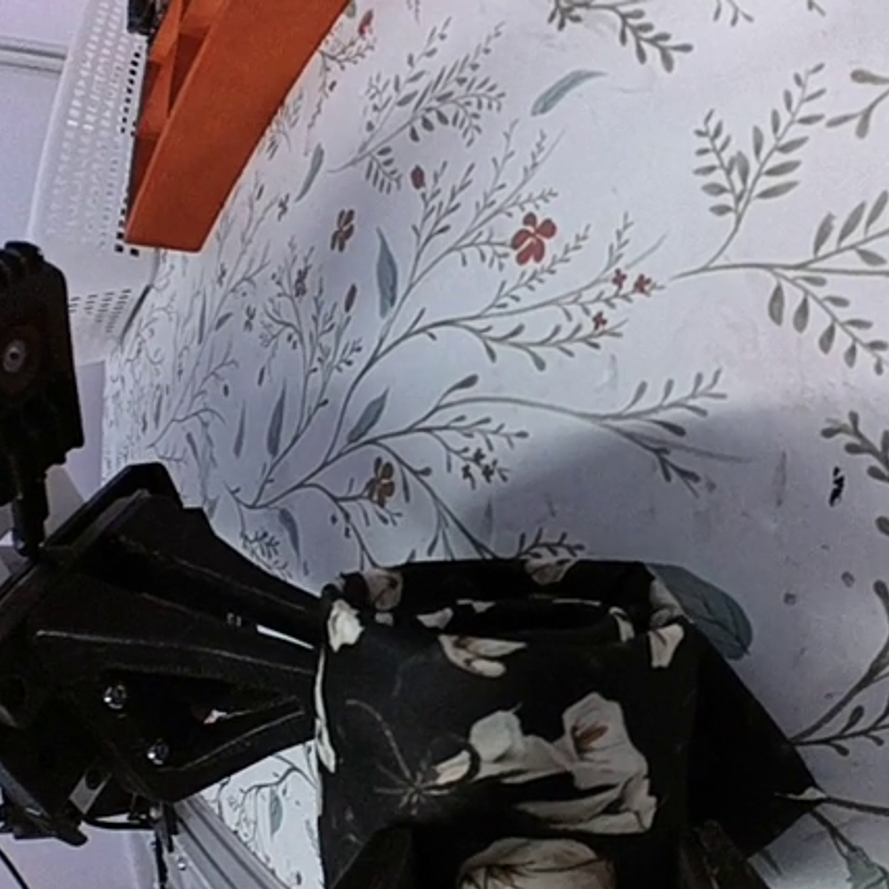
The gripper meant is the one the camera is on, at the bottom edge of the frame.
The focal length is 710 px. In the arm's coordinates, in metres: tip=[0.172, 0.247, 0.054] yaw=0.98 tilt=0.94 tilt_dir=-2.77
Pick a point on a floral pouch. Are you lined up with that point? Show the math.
Floral pouch: pixel (536, 730)
Spot straight below the gripper: (546, 856)
Error right in the picture ≈ 0.010 m
Error up in the picture ≈ 0.023 m
Picture right, in the arm's axes = (cos(yaw), sin(yaw)) = (cos(0.98), sin(0.98)) = (0.557, 0.830)
Picture up, in the arm's axes = (-sin(yaw), cos(yaw)) = (-0.830, 0.557)
Move = error right × picture right + error up × picture up = 0.010 × (0.557, 0.830) + 0.023 × (-0.830, 0.557) = (-0.014, 0.021) m
New position = tip + move = (0.172, 0.247) + (-0.014, 0.021) = (0.158, 0.268) m
Length of the move = √((-0.014)² + 0.021²) = 0.025 m
Lined up (within 0.02 m)? 0.025 ≥ 0.02, so no
